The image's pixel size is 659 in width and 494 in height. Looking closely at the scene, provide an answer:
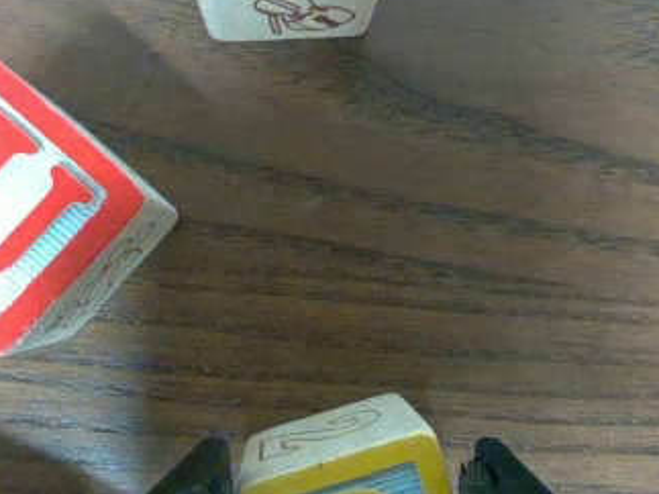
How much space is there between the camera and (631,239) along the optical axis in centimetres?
12.6

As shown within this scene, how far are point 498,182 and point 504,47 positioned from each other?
2.6cm

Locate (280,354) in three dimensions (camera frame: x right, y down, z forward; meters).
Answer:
(-0.009, 0.019, 0.120)

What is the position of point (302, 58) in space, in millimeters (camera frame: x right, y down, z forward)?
(-5, -35, 123)

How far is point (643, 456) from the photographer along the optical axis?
4.90 inches

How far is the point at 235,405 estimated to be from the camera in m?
0.12

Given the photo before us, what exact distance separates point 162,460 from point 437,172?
0.237 ft

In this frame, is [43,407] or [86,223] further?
[43,407]

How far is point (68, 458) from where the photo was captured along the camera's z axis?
4.60 inches

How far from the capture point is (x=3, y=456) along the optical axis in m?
0.12

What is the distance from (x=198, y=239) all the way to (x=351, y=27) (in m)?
0.05

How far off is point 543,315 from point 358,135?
0.05 metres

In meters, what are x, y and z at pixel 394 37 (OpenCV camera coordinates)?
(0.012, -0.040, 0.125)

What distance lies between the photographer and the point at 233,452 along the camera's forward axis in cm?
11.9

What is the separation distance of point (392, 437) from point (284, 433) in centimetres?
2.5

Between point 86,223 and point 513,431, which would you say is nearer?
point 86,223

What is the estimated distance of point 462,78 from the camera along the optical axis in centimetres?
12.5

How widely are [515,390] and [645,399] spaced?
1.02 inches

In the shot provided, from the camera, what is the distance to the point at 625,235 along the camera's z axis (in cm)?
12.6

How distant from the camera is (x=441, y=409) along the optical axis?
122 millimetres
